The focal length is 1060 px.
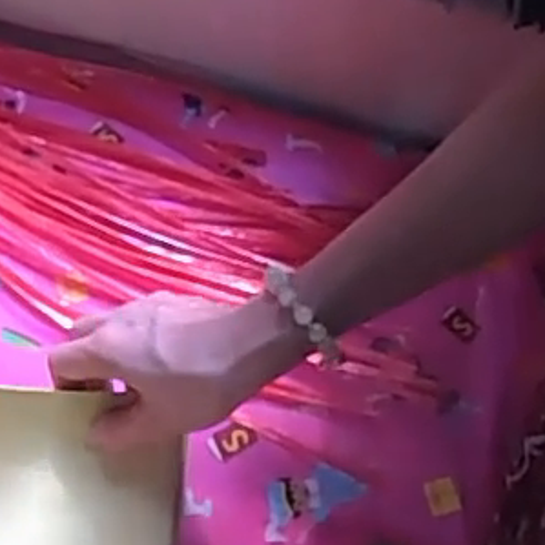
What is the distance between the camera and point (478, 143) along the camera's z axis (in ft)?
1.499

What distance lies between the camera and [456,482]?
0.620 m

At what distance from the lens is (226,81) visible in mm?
701

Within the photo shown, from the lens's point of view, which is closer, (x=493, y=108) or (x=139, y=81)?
(x=493, y=108)

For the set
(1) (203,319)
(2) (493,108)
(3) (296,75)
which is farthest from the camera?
(3) (296,75)

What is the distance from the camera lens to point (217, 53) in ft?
2.250

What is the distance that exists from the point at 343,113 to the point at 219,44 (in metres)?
0.092

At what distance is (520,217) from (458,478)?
0.694 ft

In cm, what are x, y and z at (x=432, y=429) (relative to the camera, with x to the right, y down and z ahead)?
(9.5, 9.3, 62.9)

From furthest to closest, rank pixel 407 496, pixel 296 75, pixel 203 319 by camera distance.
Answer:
pixel 296 75 > pixel 407 496 > pixel 203 319

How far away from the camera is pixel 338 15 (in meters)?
0.628

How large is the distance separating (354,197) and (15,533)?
298mm

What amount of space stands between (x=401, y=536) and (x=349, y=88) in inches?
10.98

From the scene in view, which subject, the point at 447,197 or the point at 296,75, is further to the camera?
the point at 296,75

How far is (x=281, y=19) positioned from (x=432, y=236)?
8.97 inches

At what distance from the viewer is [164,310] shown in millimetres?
529

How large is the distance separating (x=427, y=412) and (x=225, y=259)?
0.155 meters

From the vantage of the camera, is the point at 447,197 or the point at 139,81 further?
the point at 139,81

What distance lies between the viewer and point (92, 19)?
0.696 meters

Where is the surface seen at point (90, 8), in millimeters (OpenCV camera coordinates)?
(-117, -168, 687)

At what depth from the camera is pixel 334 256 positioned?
47.7 cm

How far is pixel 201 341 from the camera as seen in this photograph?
19.73 inches

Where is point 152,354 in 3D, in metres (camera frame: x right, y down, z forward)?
(-0.058, 0.039, 0.506)
